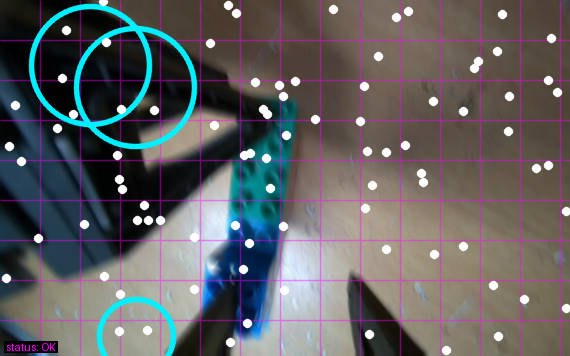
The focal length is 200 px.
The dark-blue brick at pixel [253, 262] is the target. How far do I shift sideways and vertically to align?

left by 0.7 inches, up by 0.3 inches

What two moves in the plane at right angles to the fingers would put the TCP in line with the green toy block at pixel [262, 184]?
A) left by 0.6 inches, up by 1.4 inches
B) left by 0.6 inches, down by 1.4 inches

A

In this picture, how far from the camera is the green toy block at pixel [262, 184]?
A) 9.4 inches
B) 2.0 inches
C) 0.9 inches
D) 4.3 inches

D

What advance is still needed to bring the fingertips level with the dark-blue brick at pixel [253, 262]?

0.4 inches

